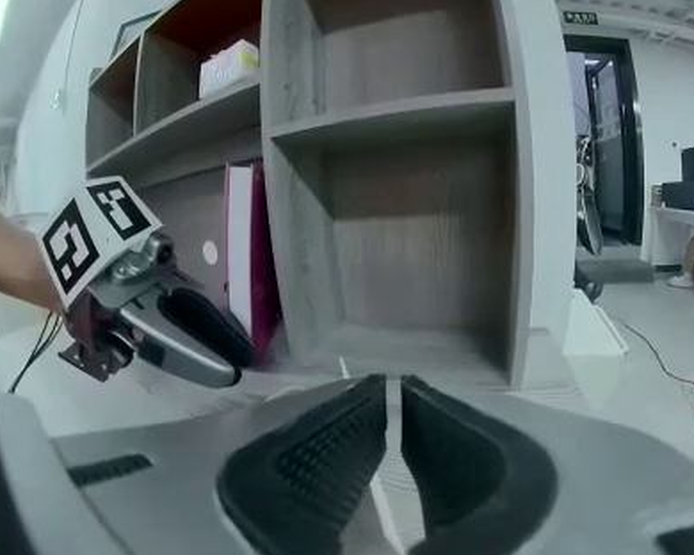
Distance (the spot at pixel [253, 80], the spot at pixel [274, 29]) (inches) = 3
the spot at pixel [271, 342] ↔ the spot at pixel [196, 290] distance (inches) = 7
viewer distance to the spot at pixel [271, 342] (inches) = 16
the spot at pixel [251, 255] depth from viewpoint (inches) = 12
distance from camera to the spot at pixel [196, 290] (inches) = 10
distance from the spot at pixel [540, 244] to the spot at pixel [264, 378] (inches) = 15
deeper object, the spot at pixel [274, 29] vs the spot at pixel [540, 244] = spot at pixel [540, 244]
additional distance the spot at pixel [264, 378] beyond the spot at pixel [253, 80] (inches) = 3
